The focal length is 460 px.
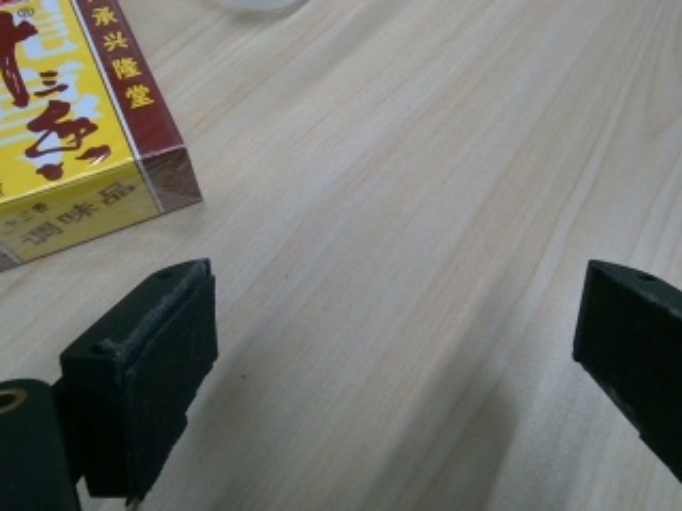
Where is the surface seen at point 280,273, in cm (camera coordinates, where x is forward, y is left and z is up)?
(12.5, 1.6, -0.5)

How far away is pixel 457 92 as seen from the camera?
162 mm

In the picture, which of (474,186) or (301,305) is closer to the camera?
(301,305)

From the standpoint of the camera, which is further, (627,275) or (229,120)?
(229,120)

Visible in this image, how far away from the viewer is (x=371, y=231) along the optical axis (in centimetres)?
13.4

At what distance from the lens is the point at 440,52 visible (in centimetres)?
17.1

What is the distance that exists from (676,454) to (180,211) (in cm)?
12.3

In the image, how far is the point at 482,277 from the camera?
129mm

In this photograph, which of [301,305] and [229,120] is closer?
[301,305]

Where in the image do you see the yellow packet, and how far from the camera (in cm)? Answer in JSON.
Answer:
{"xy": [35, 118], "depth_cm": 11.1}

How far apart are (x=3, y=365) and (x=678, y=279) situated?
182 millimetres

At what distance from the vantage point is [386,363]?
0.116 meters

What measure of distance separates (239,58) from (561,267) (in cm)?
12.5

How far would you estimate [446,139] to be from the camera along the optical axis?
15.2 centimetres

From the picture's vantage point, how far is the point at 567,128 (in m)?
0.158

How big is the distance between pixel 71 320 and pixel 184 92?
0.260ft

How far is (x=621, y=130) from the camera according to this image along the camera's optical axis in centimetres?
16.0

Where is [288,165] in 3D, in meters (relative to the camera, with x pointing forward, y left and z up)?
(0.142, 0.016, 0.028)
